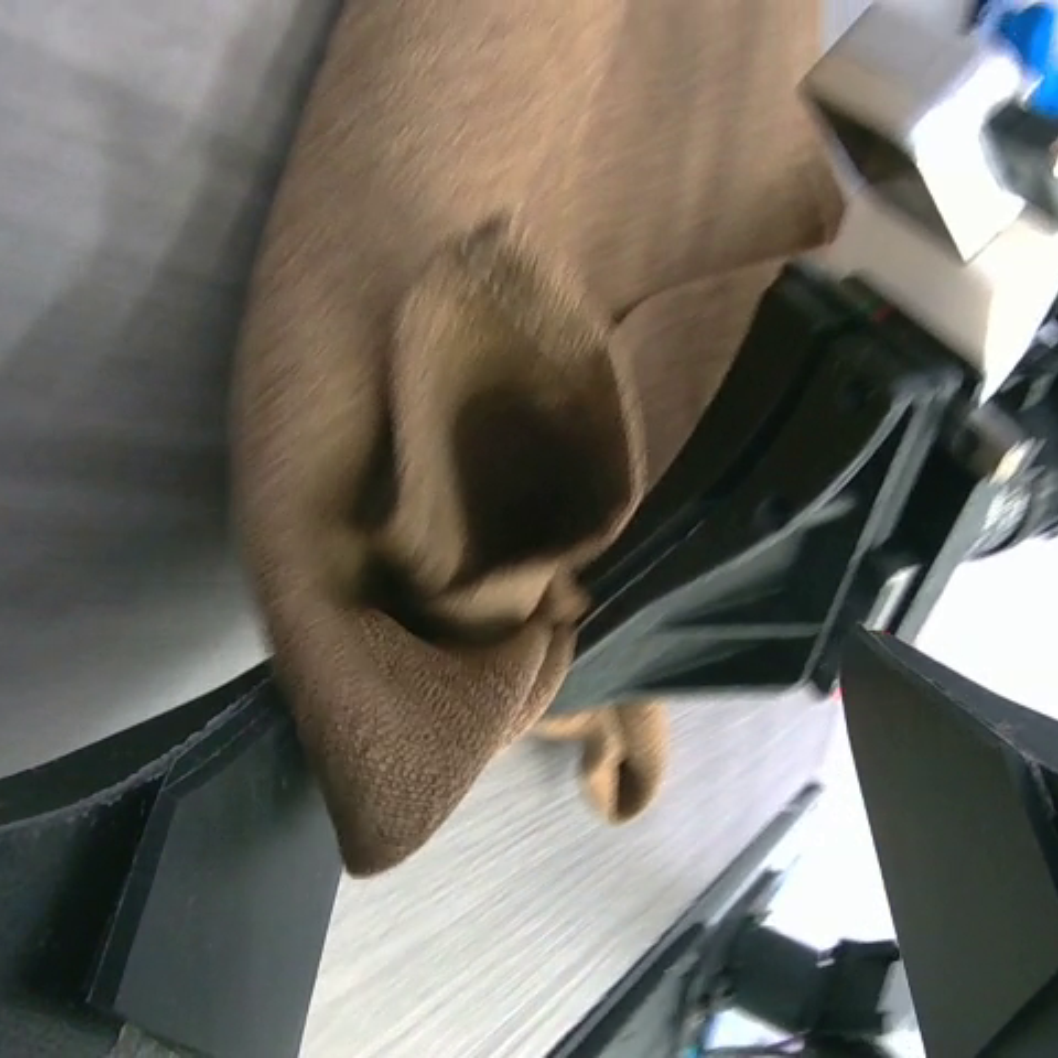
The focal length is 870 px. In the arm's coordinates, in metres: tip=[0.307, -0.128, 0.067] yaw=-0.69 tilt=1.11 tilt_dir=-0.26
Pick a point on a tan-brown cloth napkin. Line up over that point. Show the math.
Tan-brown cloth napkin: pixel (545, 199)
Spot straight below the gripper: (359, 559)
Gap right in the image ≈ 0.060 m
Gap up in the image ≈ 0.061 m
Image right, in the arm's axes = (cos(yaw), sin(yaw)) = (cos(-0.69), sin(-0.69)) = (0.771, -0.637)
Image up, in the arm's axes = (-sin(yaw), cos(yaw)) = (0.637, 0.771)
Move = gap right × image right + gap up × image up = 0.060 × (0.771, -0.637) + 0.061 × (0.637, 0.771) = (0.085, 0.009) m
Target = tip + move = (0.307, -0.128) + (0.085, 0.009) = (0.392, -0.119) m
Length of the move = √(0.085² + 0.009²) = 0.085 m
Lined up before moving (within 0.02 m)? 0.085 ≥ 0.02, so no
